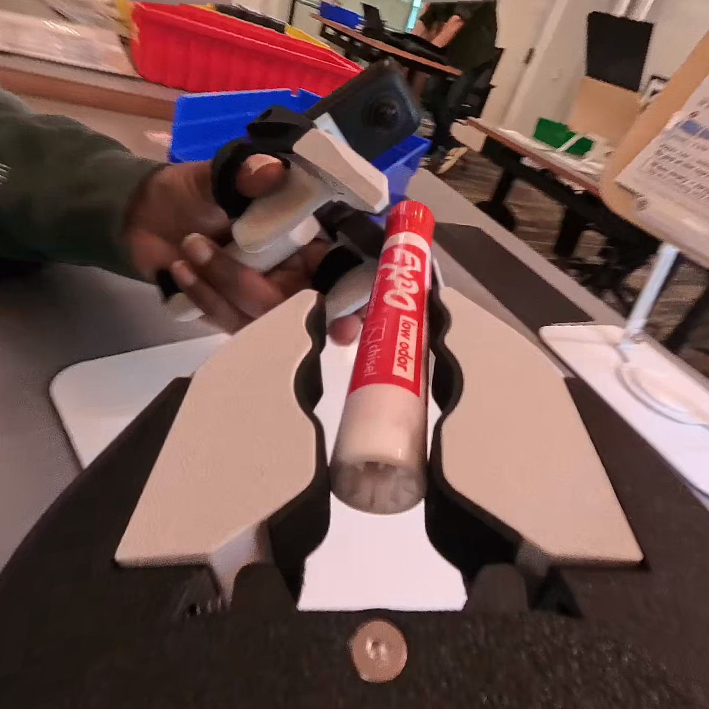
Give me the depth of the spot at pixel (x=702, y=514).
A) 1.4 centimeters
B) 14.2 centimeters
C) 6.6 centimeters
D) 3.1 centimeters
C
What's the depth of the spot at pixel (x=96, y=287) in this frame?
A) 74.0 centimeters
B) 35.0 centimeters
B
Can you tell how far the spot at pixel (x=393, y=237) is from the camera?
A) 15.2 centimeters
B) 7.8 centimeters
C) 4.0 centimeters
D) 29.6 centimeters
A
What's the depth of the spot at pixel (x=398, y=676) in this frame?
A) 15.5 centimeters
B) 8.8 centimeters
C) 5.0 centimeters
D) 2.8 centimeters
C
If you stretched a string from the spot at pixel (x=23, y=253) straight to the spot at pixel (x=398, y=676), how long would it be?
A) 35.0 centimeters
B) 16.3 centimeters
A
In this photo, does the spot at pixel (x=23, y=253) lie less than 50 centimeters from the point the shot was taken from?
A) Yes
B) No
A
